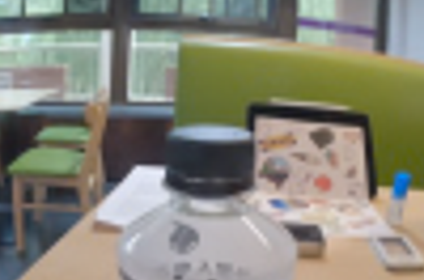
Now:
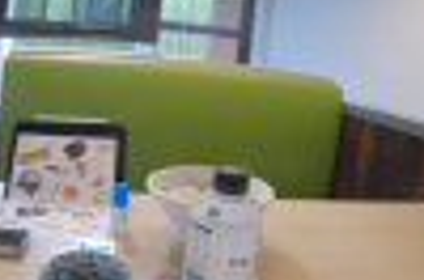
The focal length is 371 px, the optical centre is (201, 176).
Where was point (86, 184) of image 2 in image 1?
[339, 175]
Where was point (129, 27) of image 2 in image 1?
[268, 23]
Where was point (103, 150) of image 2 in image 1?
[350, 139]
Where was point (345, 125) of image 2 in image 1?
out of view
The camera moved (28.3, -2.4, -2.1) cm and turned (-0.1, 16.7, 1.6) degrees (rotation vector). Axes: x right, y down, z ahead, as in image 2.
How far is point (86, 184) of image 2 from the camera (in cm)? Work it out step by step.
Match in image 1: (339, 175)
Lens distortion: too large to triangulate
Depth by eye ≈ 71.1 cm
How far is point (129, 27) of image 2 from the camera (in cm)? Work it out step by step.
Match in image 1: (268, 23)
Lens distortion: too large to triangulate
Depth by eye ≈ 294.5 cm
